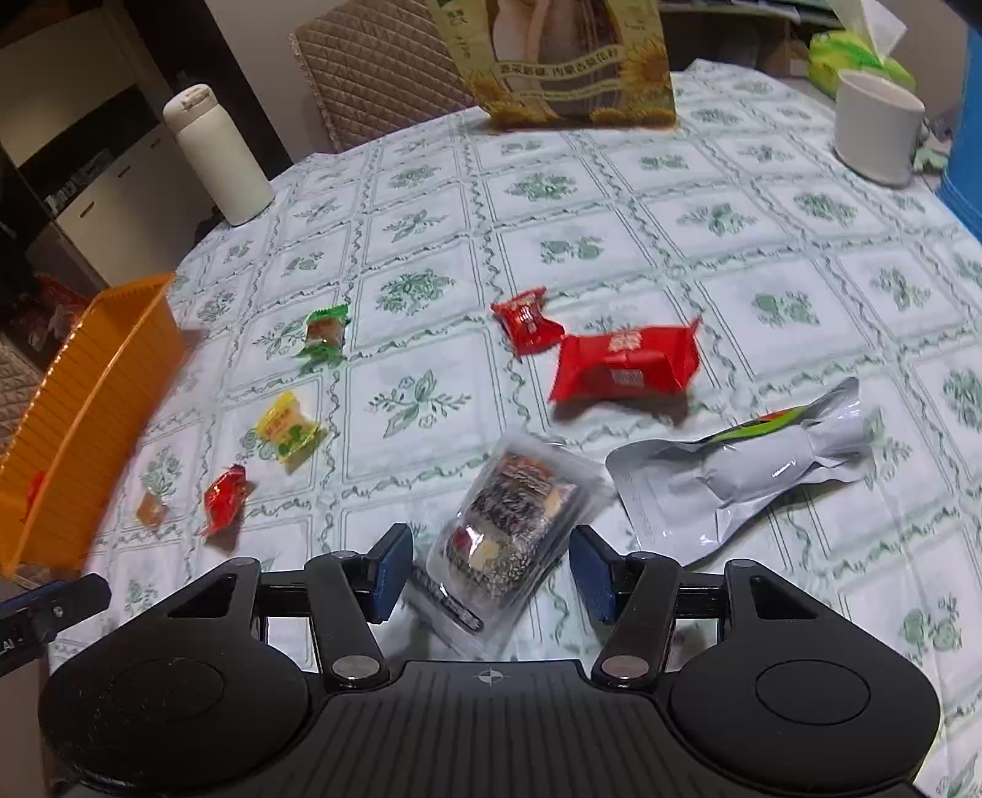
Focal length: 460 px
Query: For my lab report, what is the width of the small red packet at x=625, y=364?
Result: Approximately 28 mm.
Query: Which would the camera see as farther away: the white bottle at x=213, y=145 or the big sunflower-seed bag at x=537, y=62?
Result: The white bottle.
